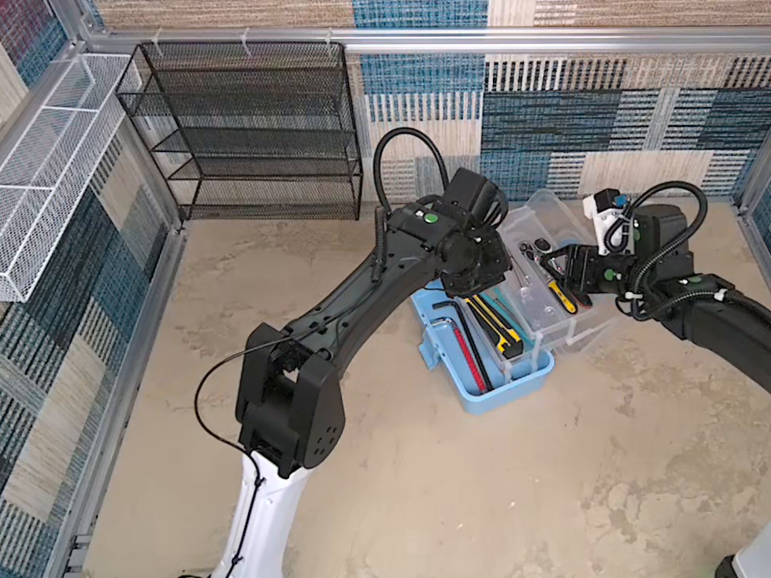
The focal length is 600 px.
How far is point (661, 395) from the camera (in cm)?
96.3
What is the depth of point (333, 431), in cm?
59.2
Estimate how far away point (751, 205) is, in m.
1.257
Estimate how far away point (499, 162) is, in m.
1.203
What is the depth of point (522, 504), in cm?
85.6
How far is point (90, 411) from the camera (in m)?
0.967
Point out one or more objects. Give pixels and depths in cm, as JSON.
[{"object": "white wire mesh basket", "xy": [80, 113], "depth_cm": 89.4}, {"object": "black wire mesh shelf", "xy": [240, 131], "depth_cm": 112.6}]
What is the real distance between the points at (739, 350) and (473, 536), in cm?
44.9
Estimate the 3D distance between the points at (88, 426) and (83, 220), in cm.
33.0
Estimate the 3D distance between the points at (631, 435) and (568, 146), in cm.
55.9
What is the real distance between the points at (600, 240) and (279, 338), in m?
0.471
